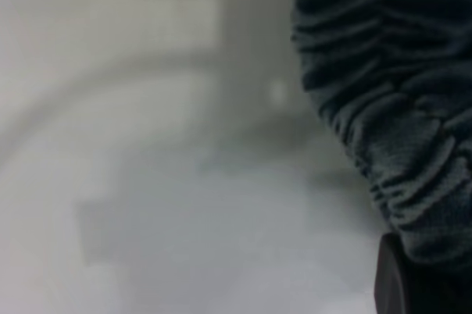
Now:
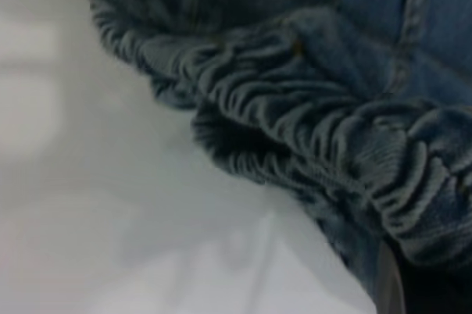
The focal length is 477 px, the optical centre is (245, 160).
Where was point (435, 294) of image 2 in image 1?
on the gripper
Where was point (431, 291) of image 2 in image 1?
on the gripper
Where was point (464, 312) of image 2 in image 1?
on the gripper
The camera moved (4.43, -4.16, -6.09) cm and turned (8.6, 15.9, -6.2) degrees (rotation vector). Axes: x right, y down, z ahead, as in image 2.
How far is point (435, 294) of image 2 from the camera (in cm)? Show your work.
Same point in image 1: it moves with the camera, so can't triangulate
Estimated depth ≈ 9.3 cm
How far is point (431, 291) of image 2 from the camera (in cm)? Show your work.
Same point in image 1: it moves with the camera, so can't triangulate
Estimated depth ≈ 9.4 cm
